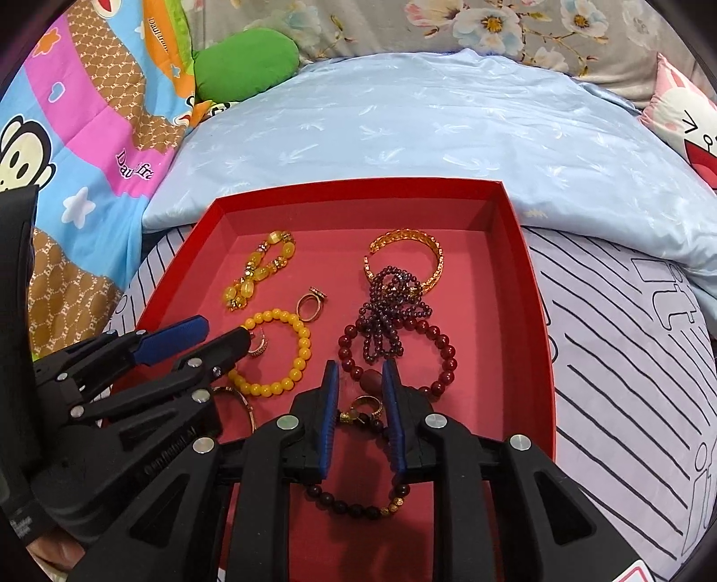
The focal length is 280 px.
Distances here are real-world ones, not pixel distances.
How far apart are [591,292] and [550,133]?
0.238 m

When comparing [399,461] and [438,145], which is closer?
[399,461]

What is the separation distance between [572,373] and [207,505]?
18.7cm

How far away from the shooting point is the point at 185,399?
79mm

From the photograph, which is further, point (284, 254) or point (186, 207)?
point (186, 207)

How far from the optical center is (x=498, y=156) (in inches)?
8.43

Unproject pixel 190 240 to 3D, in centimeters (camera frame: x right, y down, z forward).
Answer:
(-14.0, -5.1, 19.5)

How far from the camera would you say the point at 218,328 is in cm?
19.6

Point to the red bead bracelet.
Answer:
(450, 364)

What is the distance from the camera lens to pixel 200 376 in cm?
10.0

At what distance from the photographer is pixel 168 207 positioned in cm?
26.7

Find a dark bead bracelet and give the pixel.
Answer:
[358,501]

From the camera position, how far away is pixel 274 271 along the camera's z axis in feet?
0.707

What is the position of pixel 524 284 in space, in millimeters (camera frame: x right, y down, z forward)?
(88, -9, 131)

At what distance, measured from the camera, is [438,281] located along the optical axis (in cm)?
18.6

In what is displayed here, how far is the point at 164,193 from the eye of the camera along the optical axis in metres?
0.294

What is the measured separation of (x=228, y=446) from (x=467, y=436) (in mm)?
71

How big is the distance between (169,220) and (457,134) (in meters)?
0.352

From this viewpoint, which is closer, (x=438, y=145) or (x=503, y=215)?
(x=503, y=215)
